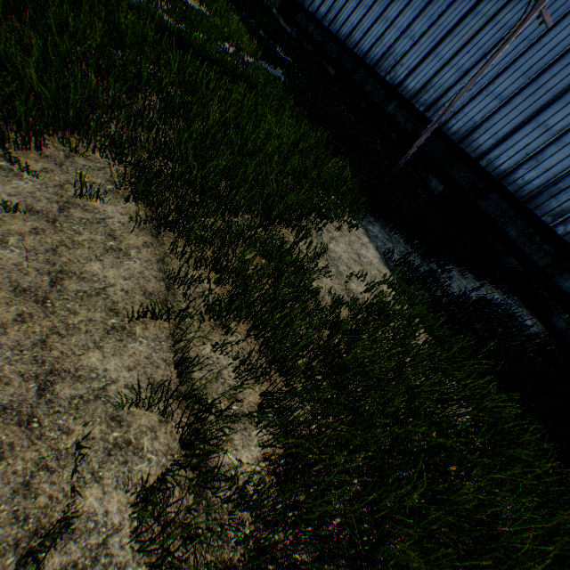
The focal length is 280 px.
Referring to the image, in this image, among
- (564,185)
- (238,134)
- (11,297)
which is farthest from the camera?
(564,185)

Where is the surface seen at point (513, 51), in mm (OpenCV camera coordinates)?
(10408, -10651, 12984)

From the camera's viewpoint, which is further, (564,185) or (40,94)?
(564,185)

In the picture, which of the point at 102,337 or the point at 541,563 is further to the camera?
the point at 541,563

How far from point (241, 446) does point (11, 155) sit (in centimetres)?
381

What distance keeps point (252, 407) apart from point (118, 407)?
1195mm

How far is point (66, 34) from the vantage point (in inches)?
201

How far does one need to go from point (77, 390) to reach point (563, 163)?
16.3m

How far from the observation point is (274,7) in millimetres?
27594

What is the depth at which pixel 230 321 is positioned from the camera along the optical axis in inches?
132

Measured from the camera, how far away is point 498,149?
12.7 m

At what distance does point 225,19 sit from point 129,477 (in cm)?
1750

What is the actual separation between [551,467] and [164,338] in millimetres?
5897

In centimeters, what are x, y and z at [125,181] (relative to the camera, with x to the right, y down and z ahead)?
(-207, -135, 370)

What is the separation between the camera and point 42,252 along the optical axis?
2.73 m

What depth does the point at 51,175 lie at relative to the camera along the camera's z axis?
3.32m

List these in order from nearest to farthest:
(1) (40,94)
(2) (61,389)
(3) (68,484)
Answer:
1. (3) (68,484)
2. (2) (61,389)
3. (1) (40,94)

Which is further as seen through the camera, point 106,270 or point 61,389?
point 106,270

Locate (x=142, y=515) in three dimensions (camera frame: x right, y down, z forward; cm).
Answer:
(-96, 154, 191)

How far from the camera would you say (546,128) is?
11.6m

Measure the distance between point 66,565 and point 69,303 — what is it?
1865 mm

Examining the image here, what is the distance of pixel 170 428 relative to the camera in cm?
239

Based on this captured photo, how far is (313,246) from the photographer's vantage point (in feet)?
17.8
